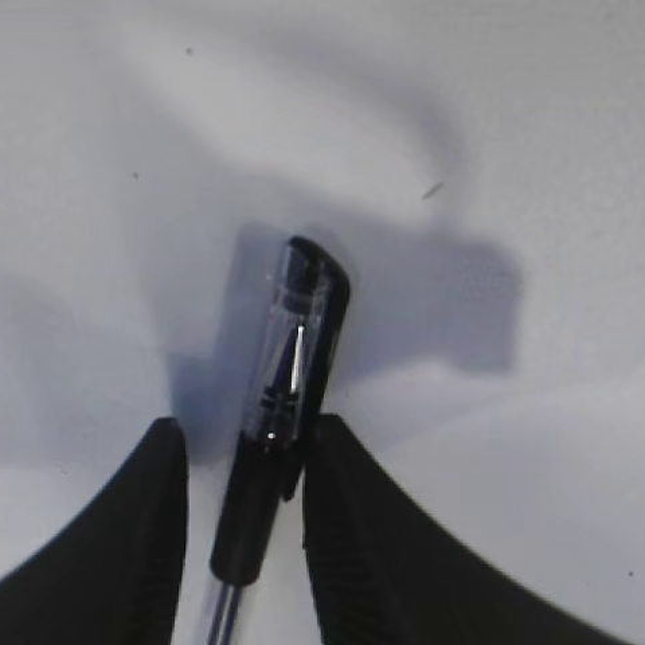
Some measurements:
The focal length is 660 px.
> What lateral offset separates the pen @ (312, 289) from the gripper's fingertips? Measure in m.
right: 0.012
